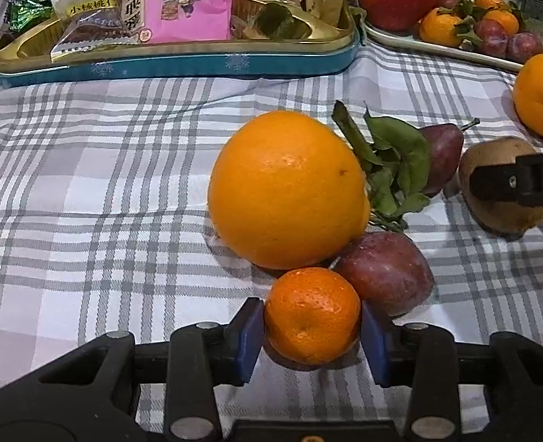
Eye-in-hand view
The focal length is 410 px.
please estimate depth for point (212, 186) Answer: 16.7 cm.
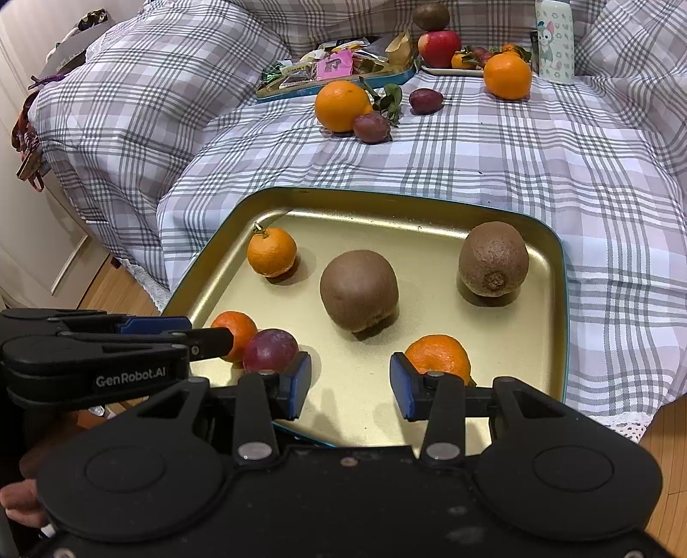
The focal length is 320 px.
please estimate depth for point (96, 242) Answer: 141.8 cm.
